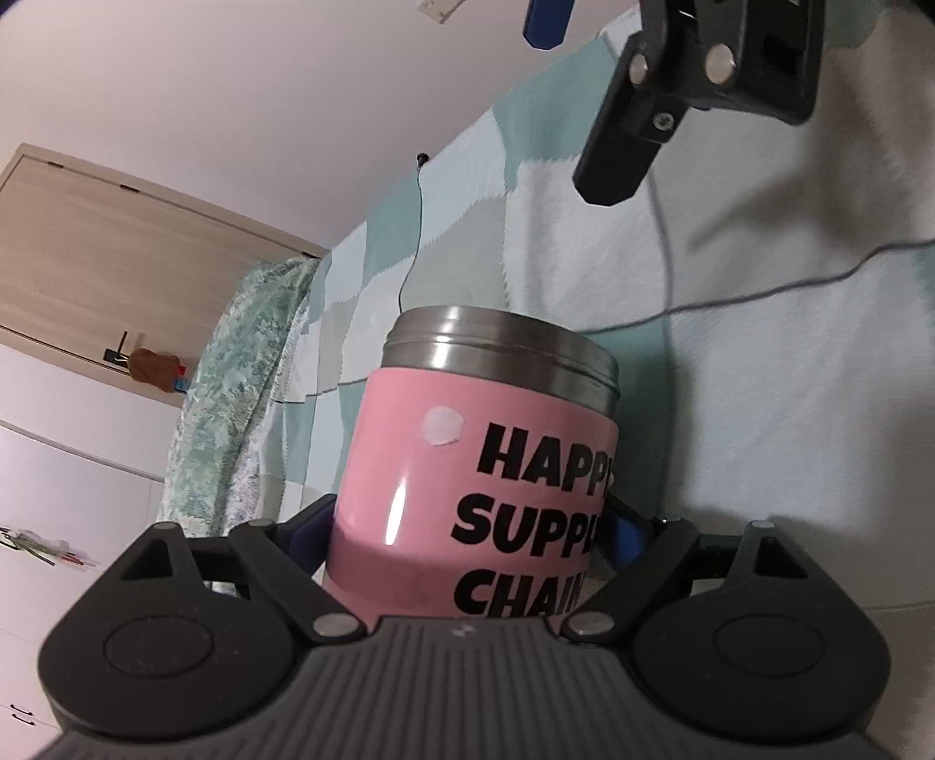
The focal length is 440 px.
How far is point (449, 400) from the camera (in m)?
0.102
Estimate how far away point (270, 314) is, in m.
0.654
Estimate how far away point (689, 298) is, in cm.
13.9
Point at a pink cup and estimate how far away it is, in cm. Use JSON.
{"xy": [475, 484], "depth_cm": 9.9}
